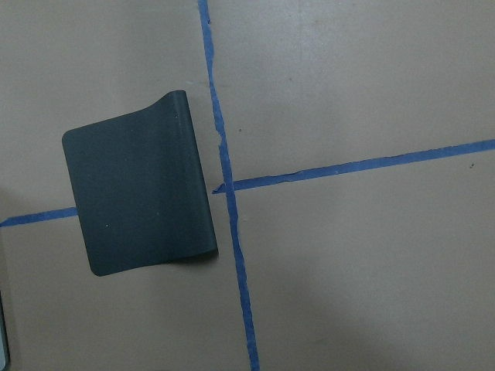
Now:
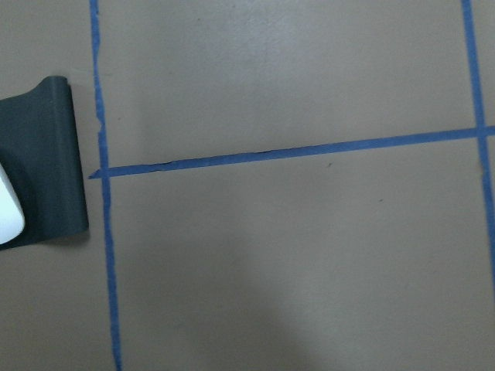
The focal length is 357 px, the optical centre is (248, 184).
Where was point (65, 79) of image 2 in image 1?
[184, 92]
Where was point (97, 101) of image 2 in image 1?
[216, 113]
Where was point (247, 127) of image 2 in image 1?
[378, 129]
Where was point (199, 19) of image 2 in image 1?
[316, 19]
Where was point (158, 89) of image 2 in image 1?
[279, 96]
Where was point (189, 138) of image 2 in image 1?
[316, 145]
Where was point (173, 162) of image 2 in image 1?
[300, 171]
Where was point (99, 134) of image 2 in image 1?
[220, 147]
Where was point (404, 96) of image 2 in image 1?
out of view
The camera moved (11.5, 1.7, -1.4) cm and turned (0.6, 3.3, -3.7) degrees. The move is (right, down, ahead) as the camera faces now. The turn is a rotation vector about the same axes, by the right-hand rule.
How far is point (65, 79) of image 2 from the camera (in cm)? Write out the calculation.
Same point in image 1: (184, 92)
Lens distortion: small
Without the rotation = (184, 92) rotated by (-0.6, -3.3, 3.7) degrees = (169, 90)
Parallax in x = 169 - 65 = 104 px
Pixels from centre = 169 - 248 = -79 px
Depth = (focal length * move right - pixels from centre * move ahead) / parallax = (357 * 11.5 - (-79) * (-1.4)) / 104 = (4105.5 - 110.6) / 104 = 3994.9 / 104 = 38.4 cm
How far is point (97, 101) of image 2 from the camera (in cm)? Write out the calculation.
Same point in image 1: (216, 113)
Lens distortion: small
Without the rotation = (216, 113) rotated by (-0.6, -3.3, 3.7) degrees = (200, 114)
Parallax in x = 200 - 97 = 103 px
Pixels from centre = 200 - 248 = -48 px
Depth = (focal length * move right - pixels from centre * move ahead) / parallax = (357 * 11.5 - (-48) * (-1.4)) / 103 = (4105.5 - 67.2) / 103 = 4038.3 / 103 = 39.2 cm
